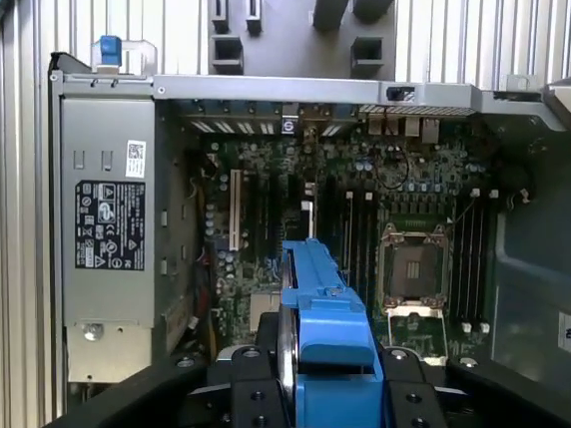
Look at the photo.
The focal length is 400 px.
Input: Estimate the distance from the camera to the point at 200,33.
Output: approx. 0.432 metres
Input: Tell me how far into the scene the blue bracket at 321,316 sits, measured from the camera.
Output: approx. 0.111 metres
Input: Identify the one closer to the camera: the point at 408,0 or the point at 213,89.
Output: the point at 213,89
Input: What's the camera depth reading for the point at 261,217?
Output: approx. 0.423 metres
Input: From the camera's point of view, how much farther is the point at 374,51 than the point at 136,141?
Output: approx. 0.134 metres
